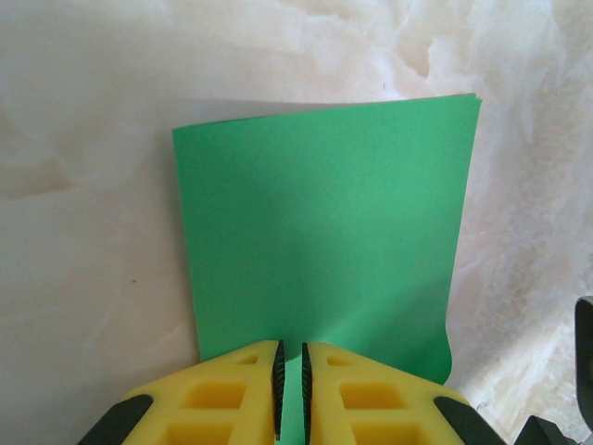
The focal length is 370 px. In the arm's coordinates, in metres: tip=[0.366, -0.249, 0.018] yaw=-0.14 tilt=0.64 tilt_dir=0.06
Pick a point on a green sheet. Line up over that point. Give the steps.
Green sheet: pixel (321, 215)
Spot straight below the gripper: (289, 354)
Gap right in the image ≈ 0.009 m
Gap up in the image ≈ 0.038 m
Image right, in the arm's axes = (cos(yaw), sin(yaw)) = (cos(-0.14), sin(-0.14)) = (0.990, -0.140)
Image up, in the arm's axes = (-sin(yaw), cos(yaw)) = (0.140, 0.990)
Move = gap right · image right + gap up · image up = 0.009 · (0.990, -0.140) + 0.038 · (0.140, 0.990) = (0.014, 0.036) m
Goal = tip + move = (0.366, -0.249) + (0.014, 0.036) = (0.380, -0.213) m
Distance to move = √(0.014² + 0.036²) = 0.039 m
Lined up before moving (within 0.02 m)? 0.039 ≥ 0.02, so no
